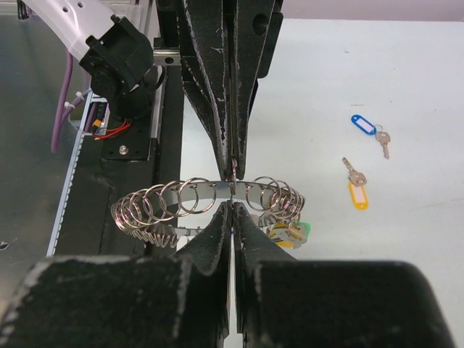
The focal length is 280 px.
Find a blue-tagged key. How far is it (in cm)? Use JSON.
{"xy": [358, 119], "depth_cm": 49.2}
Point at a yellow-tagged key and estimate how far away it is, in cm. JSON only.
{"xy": [358, 193], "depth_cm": 43.0}
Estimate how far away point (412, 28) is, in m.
0.610
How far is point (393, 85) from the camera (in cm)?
53.3
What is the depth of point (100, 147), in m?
0.448
